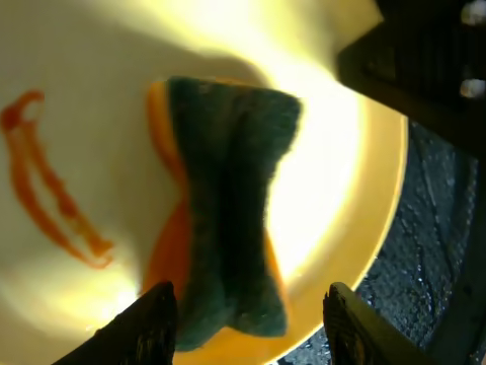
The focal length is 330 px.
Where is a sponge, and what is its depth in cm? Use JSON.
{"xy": [222, 123], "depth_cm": 10.3}
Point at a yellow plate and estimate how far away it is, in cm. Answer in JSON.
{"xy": [19, 302], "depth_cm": 11.6}
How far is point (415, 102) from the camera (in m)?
0.115
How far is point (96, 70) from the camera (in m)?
0.119
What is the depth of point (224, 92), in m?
0.103
